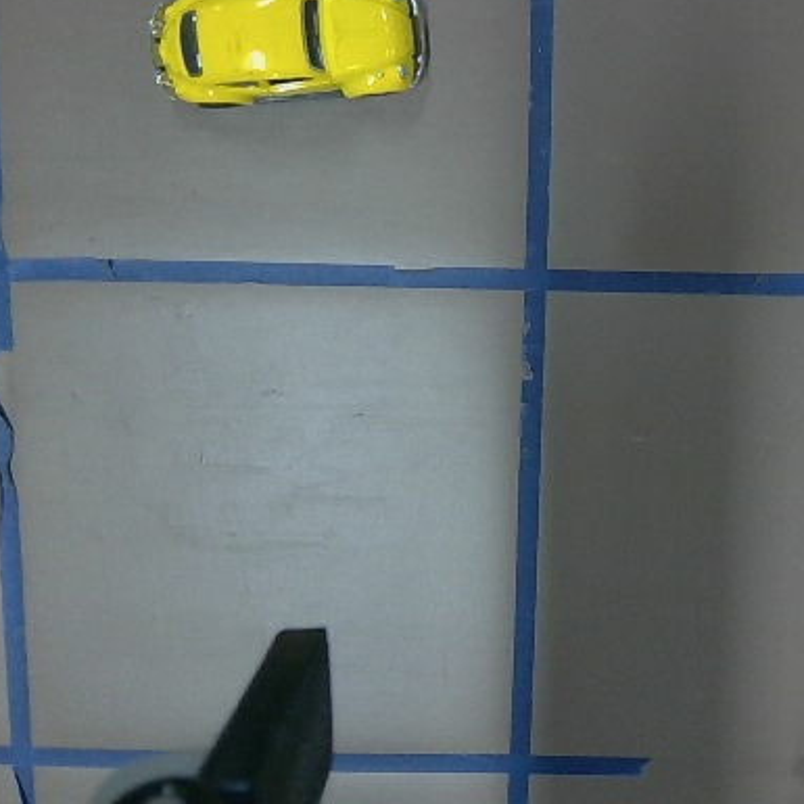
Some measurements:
1. Need to align with the car: what's my horizontal and vertical correction? No need to be exact.
Left: 14 cm, then up: 14 cm.
2. Give the along-axis distance from the fingertip plane to the car. No need to be exact.
25 cm.
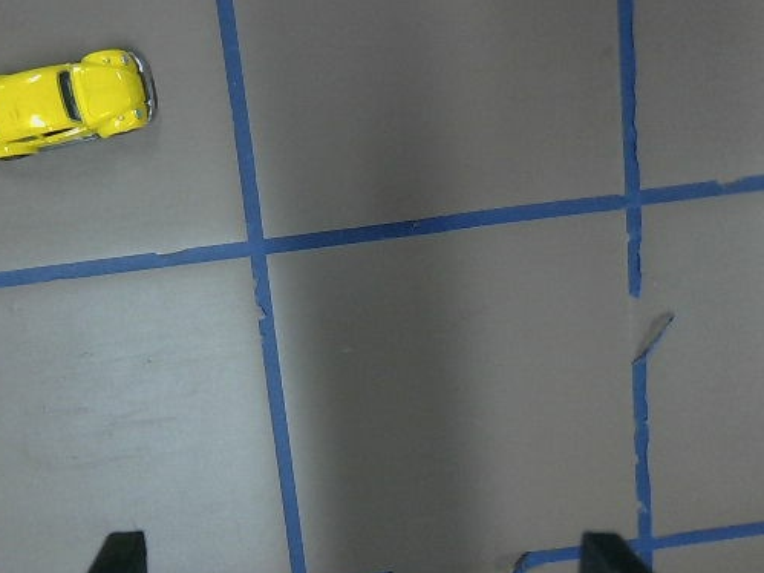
3. Need to align with the car: what's my horizontal and vertical correction? No need to be exact.
Left: 18 cm, then up: 13 cm.
4. Give the along-axis distance from the fingertip plane to the car. No need to be exact.
26 cm.
